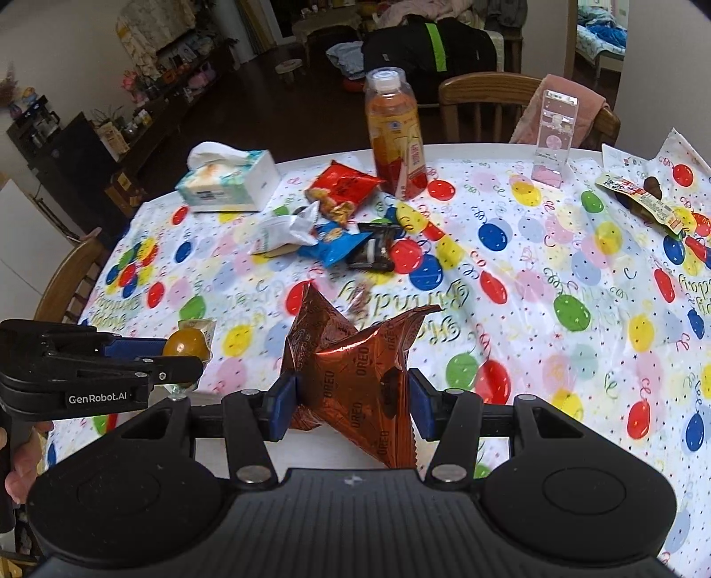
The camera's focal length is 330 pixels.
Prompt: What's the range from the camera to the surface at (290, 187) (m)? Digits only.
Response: 0.525

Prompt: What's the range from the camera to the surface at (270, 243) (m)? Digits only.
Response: 0.426

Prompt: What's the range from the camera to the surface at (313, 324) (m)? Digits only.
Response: 0.156

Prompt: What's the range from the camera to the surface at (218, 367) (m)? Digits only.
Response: 0.378

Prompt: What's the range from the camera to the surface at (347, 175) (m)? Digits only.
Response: 0.420

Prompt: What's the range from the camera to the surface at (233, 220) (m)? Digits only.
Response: 0.518

